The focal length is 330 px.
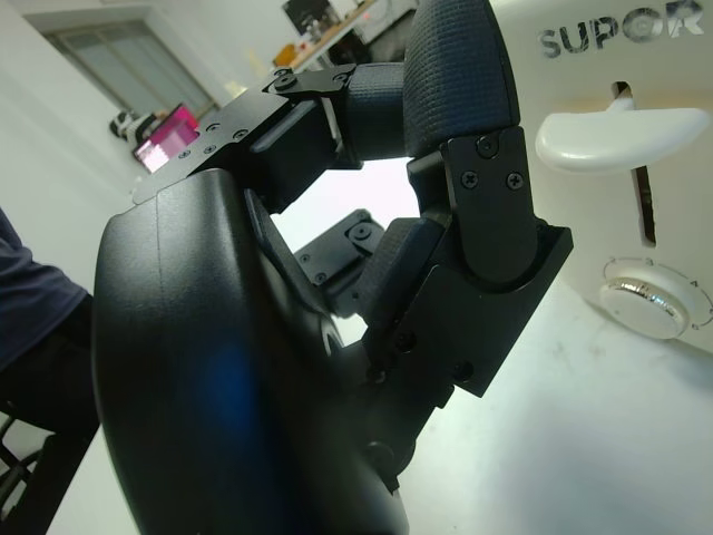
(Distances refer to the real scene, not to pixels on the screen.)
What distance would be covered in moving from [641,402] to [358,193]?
1.128 feet

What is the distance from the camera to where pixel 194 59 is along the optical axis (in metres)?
2.947

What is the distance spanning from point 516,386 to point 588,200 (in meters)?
0.102

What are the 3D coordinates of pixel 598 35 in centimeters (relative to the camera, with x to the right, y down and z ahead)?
(6.0, -5.3, 7.7)

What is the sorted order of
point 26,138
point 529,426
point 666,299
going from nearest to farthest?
point 666,299, point 529,426, point 26,138

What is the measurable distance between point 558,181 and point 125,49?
3.476 meters

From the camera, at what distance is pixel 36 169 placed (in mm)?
1707

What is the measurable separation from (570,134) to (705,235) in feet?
0.181

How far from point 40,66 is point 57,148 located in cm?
57.2

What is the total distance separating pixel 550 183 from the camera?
133mm

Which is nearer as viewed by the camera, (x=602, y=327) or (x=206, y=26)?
(x=602, y=327)

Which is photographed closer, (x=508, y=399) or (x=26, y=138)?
(x=508, y=399)

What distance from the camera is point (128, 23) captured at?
2.716 metres

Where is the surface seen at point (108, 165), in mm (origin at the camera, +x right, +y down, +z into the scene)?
(-1471, -572, 2023)

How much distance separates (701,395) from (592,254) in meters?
0.068

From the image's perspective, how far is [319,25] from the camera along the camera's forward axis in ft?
6.824

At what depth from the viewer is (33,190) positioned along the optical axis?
166.5 centimetres

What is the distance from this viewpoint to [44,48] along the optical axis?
1.952m

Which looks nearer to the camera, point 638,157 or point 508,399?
point 638,157

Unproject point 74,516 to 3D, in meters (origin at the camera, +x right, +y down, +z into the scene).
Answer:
(-0.316, 0.297, 0.367)

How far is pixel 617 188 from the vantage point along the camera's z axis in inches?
4.32

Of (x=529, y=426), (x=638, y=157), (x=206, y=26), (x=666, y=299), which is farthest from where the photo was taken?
(x=206, y=26)

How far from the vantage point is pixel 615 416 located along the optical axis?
0.462 ft
